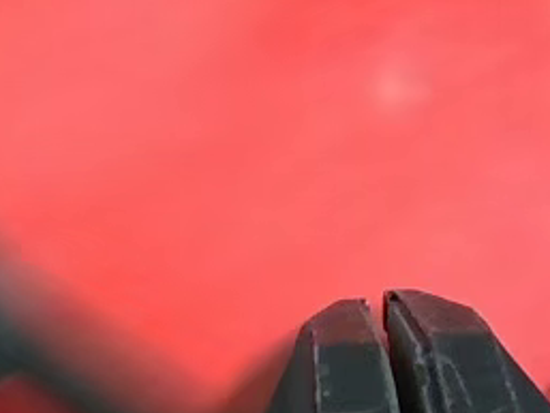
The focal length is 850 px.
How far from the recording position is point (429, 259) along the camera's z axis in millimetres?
116

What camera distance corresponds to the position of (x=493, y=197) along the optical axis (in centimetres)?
12.3

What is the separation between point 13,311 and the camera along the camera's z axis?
3.93 inches

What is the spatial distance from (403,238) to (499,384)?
46mm

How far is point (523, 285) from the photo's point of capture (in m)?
0.12

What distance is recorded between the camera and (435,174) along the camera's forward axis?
12.4 centimetres

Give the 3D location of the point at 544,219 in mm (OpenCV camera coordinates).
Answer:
(39, 2, 122)

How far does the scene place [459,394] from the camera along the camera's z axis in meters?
0.07

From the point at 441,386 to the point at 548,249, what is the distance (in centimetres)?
5.4

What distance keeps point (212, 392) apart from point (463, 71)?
0.225 feet

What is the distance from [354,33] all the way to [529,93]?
0.03 meters

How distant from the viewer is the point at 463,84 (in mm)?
133

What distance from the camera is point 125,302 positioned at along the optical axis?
10.3 cm

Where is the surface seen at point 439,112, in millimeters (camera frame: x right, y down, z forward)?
(25, -14, 130)

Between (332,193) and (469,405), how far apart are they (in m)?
0.05

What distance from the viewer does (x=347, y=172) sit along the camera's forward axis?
12.2 centimetres

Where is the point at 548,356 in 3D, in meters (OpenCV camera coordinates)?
(0.036, 0.020, 0.109)
